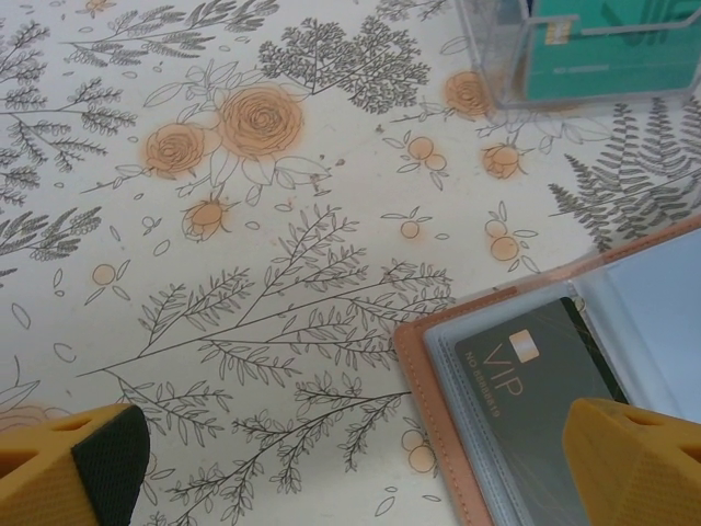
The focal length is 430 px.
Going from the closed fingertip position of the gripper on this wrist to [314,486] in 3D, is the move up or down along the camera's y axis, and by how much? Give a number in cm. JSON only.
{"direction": "down", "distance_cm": 4.9}

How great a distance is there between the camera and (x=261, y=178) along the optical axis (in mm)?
198

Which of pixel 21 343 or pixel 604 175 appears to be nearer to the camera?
pixel 21 343

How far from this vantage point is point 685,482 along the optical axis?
61 millimetres

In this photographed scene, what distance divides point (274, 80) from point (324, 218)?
0.078 m

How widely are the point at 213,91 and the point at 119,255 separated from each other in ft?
0.298

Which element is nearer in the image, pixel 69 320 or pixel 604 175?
pixel 69 320

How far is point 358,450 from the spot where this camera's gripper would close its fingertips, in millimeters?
82

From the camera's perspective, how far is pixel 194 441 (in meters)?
0.164

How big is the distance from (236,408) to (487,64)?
198mm

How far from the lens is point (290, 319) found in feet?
0.589

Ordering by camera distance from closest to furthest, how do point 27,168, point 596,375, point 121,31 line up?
point 596,375 → point 27,168 → point 121,31

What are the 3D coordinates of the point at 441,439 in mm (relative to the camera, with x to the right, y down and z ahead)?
(37, 67, 163)

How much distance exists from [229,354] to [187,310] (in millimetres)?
26

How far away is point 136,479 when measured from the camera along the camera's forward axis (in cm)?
9.0

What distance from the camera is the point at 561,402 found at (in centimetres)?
16.2

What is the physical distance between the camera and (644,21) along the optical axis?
192mm

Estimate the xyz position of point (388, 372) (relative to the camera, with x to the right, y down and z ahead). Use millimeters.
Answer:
(17, 44, 175)

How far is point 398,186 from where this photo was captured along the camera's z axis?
0.200 metres

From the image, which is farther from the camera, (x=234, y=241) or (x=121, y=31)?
(x=121, y=31)

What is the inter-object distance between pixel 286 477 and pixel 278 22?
0.217 meters

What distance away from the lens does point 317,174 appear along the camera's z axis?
0.200 metres

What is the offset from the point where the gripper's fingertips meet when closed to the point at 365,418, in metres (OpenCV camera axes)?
(0.006, 0.026, 0.076)

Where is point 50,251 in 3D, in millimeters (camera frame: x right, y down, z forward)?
(-127, -5, 183)

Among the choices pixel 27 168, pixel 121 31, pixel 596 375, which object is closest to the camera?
pixel 596 375

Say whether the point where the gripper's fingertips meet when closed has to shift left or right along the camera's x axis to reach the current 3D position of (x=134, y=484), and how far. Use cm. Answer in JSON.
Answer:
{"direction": "left", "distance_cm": 4.6}

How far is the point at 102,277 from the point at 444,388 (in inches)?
5.82
